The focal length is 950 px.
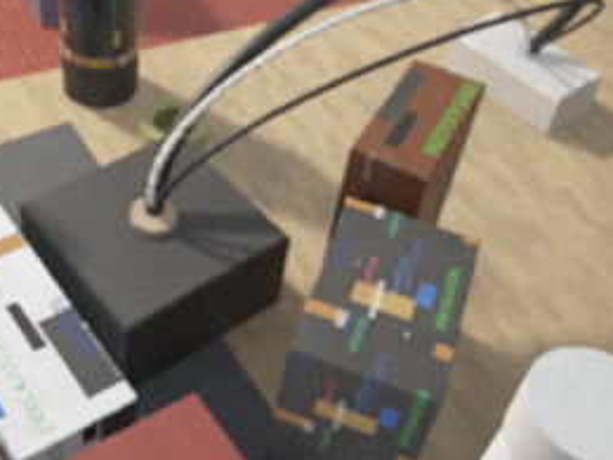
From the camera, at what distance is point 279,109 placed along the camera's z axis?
51.5 cm

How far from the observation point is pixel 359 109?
0.748 meters

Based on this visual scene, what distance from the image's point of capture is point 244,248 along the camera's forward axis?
0.549 m

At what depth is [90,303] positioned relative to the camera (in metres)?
0.523

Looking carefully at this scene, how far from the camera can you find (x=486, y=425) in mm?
574

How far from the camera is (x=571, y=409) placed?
218mm

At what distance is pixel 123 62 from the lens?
2.244ft
